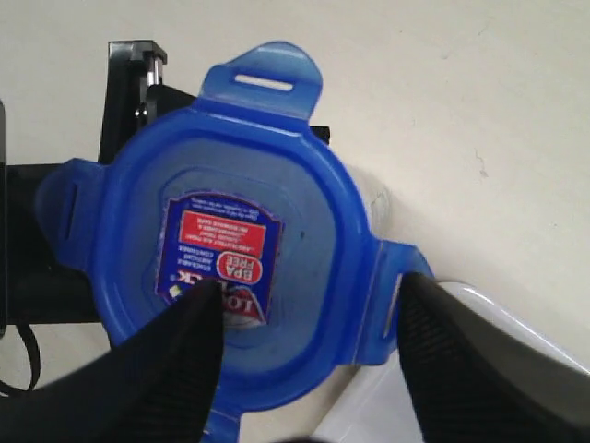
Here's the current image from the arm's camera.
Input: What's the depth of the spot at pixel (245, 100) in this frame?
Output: 11.9 cm
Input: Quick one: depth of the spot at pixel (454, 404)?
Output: 8.2 cm
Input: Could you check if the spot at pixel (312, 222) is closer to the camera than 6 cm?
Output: no
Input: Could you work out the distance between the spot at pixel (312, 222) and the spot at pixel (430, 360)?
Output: 4.2 cm
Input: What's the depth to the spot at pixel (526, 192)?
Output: 26.4 cm
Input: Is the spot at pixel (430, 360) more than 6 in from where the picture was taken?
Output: no
